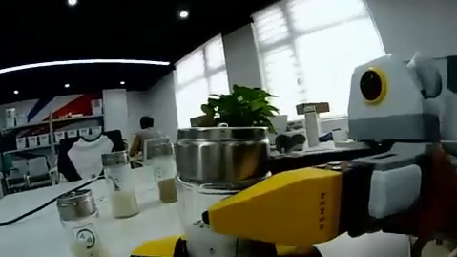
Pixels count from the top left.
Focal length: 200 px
**Report the longest visible dimension of the shiny metal cap @ (223,155).**
It measures roughly 0.039 meters.

**Before I do anything, I need to know how wide the shiny metal cap @ (223,155) is.**
Maybe 0.021 meters.

**What is the direct line distance between the leafy green potted plant @ (246,107) and the shiny metal cap @ (223,155)?**
They're about 0.859 meters apart.

